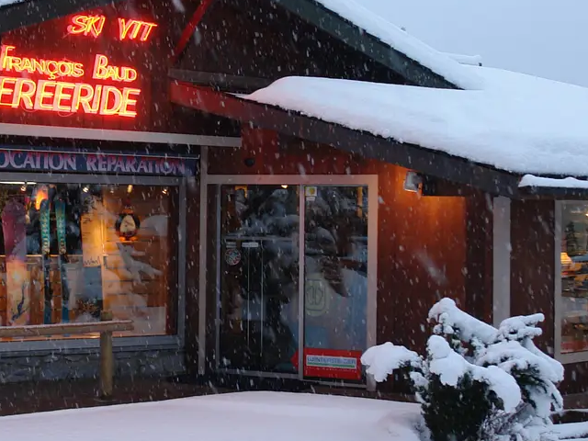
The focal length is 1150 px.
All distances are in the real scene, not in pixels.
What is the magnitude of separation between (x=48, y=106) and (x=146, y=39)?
1.45m

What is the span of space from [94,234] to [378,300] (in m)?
3.18

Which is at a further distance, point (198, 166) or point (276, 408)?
point (198, 166)

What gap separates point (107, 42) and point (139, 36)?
1.38 feet

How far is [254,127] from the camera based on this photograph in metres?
12.6

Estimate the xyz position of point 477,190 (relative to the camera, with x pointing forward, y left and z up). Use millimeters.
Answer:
(11415, -1740, 299)

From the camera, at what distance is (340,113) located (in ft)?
36.6

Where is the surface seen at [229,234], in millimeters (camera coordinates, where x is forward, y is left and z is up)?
(13070, 745, -158)

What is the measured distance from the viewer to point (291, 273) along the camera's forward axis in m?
12.7

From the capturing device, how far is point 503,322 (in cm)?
907

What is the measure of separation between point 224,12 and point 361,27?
1591 millimetres

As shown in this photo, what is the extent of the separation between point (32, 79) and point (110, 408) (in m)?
3.28

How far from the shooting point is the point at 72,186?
40.6 ft

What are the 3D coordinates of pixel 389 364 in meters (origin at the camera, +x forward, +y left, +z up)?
(9.14, -0.72, -1.11)

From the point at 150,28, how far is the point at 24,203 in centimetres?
231

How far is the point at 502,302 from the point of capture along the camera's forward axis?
11469 millimetres

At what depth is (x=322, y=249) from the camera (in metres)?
12.5

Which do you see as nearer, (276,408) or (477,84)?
(276,408)

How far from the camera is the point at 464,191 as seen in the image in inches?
454

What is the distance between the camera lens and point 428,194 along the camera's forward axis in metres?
11.5
